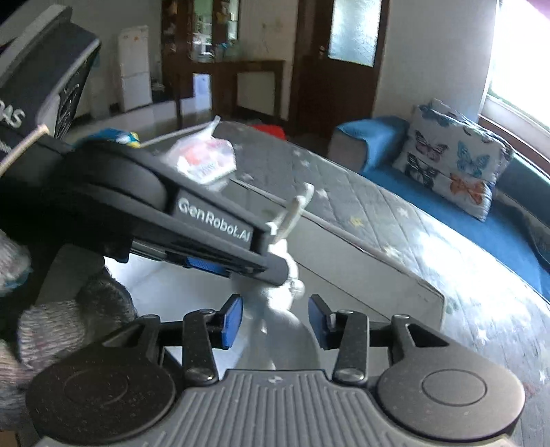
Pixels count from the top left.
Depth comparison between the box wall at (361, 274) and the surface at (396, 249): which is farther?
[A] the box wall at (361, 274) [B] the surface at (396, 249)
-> [B]
